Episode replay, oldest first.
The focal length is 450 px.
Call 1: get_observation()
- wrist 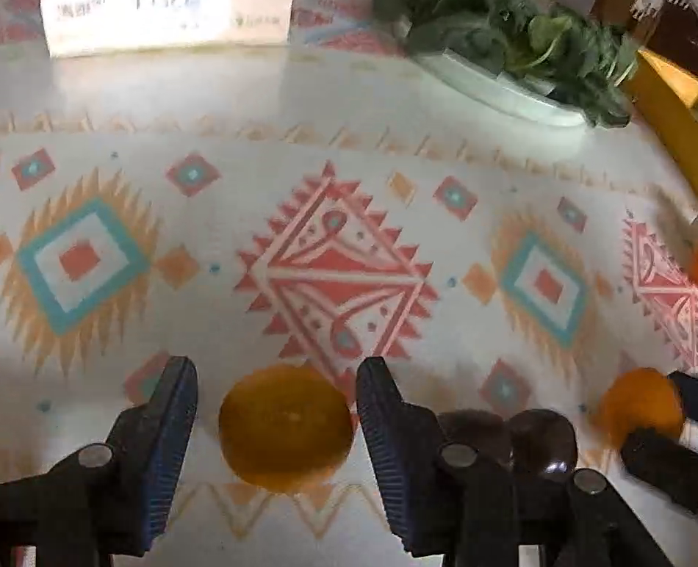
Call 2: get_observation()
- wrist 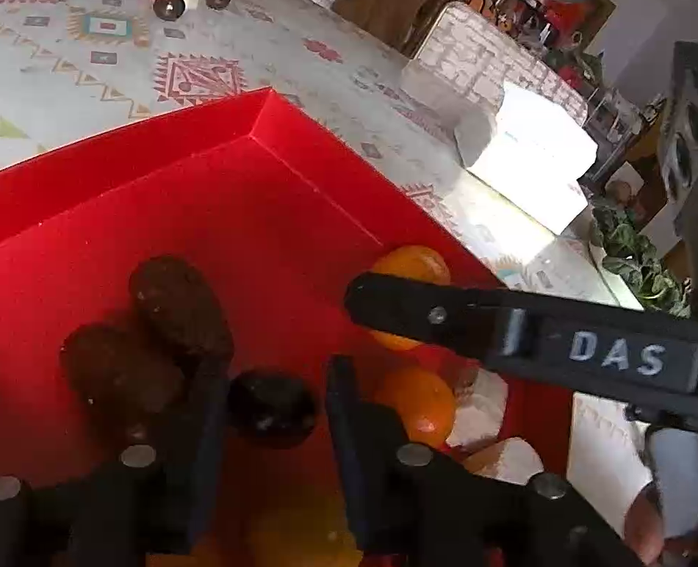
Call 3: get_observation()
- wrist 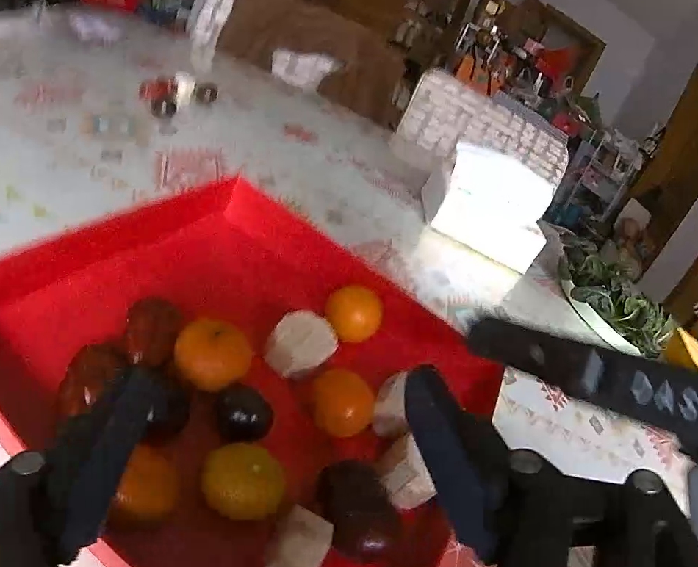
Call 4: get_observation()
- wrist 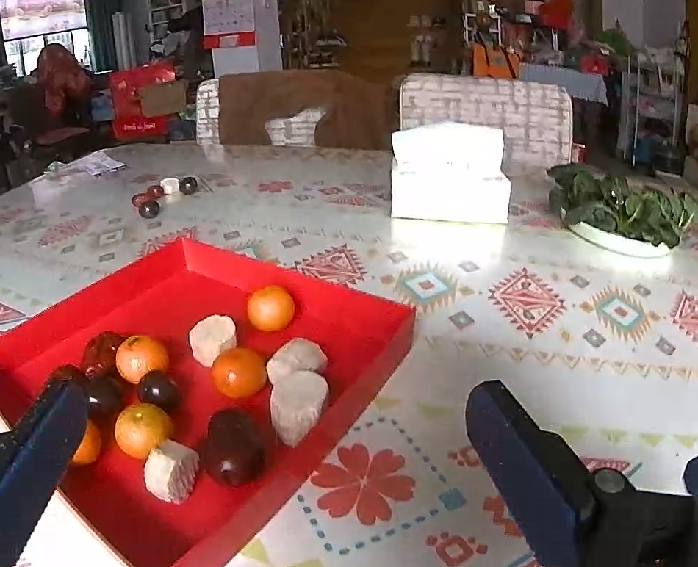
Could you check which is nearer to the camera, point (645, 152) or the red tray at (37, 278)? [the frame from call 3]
The red tray at (37, 278).
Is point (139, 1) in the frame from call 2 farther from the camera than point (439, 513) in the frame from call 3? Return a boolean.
True
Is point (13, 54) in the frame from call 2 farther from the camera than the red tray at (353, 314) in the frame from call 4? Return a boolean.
False
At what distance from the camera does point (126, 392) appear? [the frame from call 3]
About 91 millimeters.
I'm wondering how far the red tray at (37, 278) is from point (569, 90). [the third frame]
About 3269 millimeters.
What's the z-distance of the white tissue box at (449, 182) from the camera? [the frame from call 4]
About 485 millimeters.
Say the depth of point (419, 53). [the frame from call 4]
About 3196 millimeters.
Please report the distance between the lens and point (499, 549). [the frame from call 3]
About 67 millimeters.
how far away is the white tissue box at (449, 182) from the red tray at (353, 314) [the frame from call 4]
About 232 millimeters.
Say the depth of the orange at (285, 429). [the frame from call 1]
About 97 millimeters.
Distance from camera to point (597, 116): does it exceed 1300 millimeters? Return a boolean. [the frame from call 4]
True
